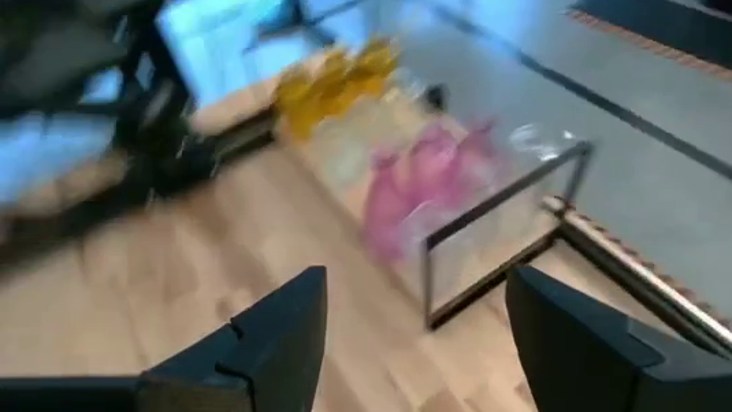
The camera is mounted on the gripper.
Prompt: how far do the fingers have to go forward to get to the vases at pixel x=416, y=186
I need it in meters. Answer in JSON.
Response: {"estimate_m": 0.385}

